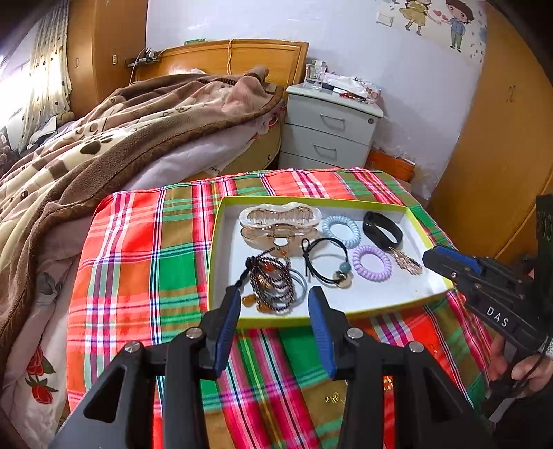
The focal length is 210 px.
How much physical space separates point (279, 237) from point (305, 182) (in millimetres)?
143

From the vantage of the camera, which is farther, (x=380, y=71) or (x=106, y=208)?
(x=380, y=71)

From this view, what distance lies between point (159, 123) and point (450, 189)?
1435mm

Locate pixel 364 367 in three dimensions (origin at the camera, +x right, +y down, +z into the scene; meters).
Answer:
(0.031, 0.044, 0.058)

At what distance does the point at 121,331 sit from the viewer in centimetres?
15.4

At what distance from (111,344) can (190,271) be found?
12.1 cm

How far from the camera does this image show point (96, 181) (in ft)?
1.041

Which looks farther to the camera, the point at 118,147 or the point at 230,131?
the point at 230,131

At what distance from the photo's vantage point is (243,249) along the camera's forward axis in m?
0.238

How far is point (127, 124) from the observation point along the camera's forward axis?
61.6 centimetres

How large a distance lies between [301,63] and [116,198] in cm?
116.4

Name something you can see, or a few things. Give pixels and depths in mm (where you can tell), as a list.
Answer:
- bead bracelet (271, 286)
- black hair tie (327, 259)
- brown blanket (103, 137): 504 mm
- wooden wardrobe (500, 155)
- grey nightstand (327, 131): 789 mm
- plaid cloth (138, 241): 224 mm

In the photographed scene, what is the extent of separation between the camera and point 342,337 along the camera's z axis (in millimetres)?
76

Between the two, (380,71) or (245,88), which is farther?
(380,71)

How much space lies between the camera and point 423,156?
1041 mm

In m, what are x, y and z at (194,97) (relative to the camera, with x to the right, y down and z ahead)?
(-0.369, -0.654, 0.785)

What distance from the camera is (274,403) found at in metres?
0.135

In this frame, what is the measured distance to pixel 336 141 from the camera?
0.806 m
